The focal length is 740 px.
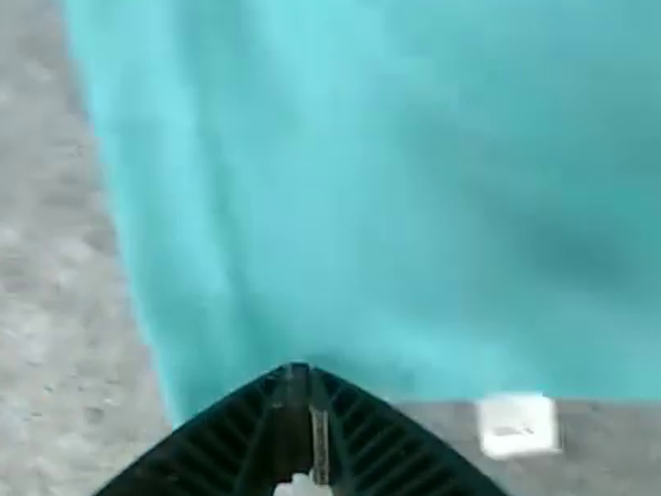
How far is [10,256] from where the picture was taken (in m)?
0.14

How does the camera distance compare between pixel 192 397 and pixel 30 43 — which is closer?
pixel 30 43

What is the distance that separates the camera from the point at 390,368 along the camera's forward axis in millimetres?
156

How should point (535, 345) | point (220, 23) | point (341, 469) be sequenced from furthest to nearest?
point (535, 345) → point (220, 23) → point (341, 469)

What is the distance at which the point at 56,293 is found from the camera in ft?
0.49

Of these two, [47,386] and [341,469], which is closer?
[341,469]

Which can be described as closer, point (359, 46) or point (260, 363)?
point (359, 46)

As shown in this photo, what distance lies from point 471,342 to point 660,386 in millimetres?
43

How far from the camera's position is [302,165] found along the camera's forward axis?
0.444ft

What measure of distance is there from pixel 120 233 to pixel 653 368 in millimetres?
113

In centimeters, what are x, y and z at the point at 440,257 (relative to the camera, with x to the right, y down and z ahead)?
(2.2, 0.2, 14.4)

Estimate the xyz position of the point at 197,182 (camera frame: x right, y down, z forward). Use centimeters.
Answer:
(-2.5, -1.2, 13.7)

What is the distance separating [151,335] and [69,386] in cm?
2.3

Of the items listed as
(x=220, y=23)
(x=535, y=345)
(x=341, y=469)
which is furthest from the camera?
(x=535, y=345)

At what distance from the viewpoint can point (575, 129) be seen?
132 mm

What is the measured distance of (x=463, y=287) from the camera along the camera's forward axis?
147 millimetres

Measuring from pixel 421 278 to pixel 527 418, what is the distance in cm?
4.4

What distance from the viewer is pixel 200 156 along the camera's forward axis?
135 mm

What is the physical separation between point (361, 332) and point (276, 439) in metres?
0.04

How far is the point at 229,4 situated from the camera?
12.2cm

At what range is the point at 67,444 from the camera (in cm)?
16.7

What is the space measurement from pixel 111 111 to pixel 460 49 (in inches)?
2.42

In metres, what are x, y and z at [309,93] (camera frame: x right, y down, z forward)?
(-0.004, -0.027, 0.129)
